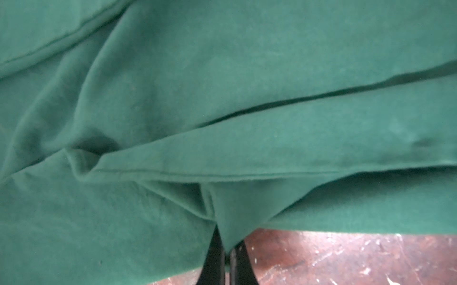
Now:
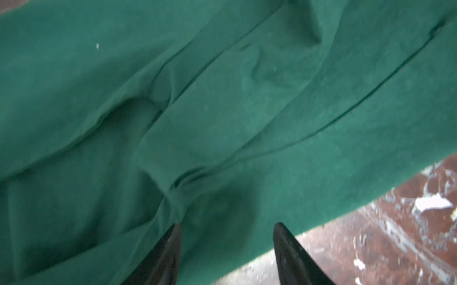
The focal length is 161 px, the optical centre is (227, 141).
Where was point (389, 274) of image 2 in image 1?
out of view
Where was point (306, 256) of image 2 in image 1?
on the gripper
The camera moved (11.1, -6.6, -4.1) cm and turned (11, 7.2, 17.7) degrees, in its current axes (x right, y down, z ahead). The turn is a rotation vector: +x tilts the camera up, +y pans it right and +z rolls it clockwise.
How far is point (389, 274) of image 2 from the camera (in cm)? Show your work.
Same point in image 1: out of view, so can't triangulate
Depth by eye ≈ 12.5 cm
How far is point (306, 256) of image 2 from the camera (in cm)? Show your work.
Same point in image 1: it moves with the camera, so can't triangulate
Depth by eye ≈ 6.7 cm
